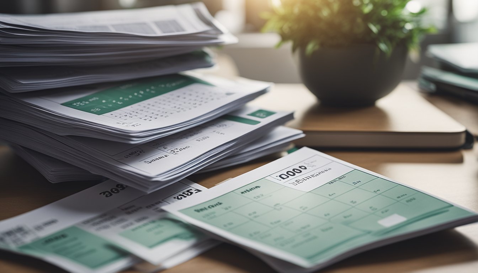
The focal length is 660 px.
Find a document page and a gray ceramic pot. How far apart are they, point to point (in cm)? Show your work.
Document page: at (147, 101), depth ≈ 62.5 cm
Gray ceramic pot: at (351, 73), depth ≈ 72.6 cm
Gap across the image ≈ 21.2 cm
Depth gap = 72.6 - 62.5 = 10.1 cm
Total distance = √(gap across the image² + depth gap²) = √(21.2² + 10.1²) = 23.5 cm
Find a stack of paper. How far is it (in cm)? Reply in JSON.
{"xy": [239, 157], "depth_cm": 61.7}
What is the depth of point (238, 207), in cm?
51.8
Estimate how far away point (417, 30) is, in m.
0.722
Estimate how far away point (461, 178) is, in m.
0.591
